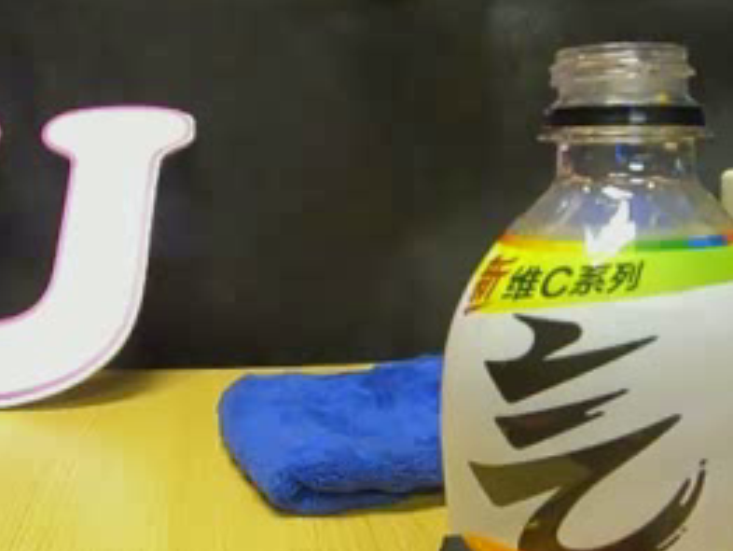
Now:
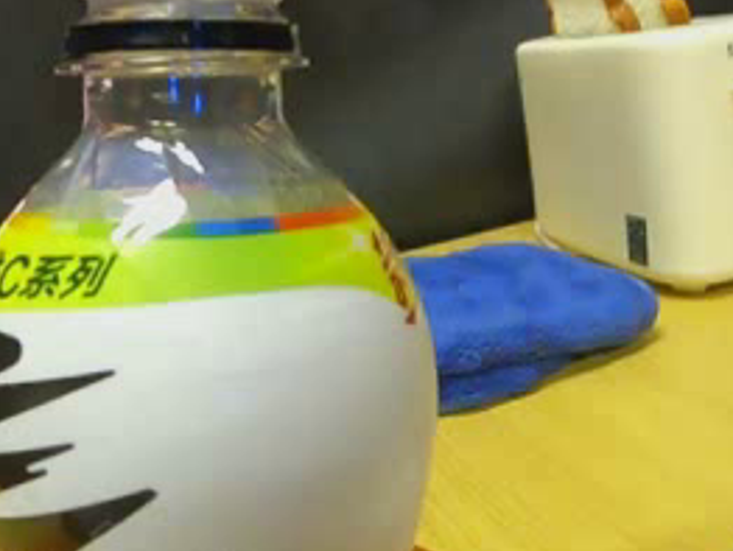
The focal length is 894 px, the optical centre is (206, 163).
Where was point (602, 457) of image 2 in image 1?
out of view
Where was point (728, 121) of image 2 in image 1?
out of view
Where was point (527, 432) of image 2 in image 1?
hidden
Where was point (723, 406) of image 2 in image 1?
out of view
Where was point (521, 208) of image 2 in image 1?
hidden
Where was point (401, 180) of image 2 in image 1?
hidden
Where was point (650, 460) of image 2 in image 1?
out of view
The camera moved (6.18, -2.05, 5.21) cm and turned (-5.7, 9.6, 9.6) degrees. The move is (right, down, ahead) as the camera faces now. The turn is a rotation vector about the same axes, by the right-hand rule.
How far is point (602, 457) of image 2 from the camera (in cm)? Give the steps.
In image 1: out of view, so can't triangulate
Depth by eye ≈ 29.8 cm
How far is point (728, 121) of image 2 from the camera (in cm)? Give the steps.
In image 1: out of view, so can't triangulate
Depth by eye ≈ 43.1 cm
